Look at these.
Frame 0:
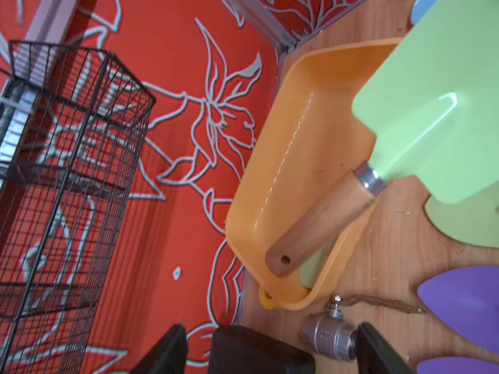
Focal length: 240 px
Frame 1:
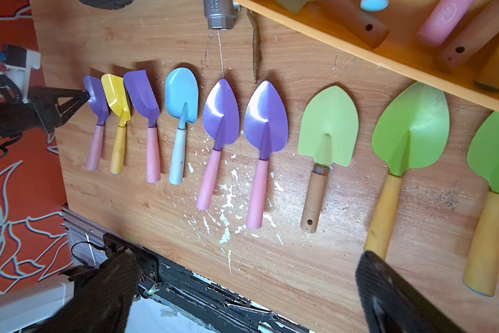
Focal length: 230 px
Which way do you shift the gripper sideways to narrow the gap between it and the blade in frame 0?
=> right
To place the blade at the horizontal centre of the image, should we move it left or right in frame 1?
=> right
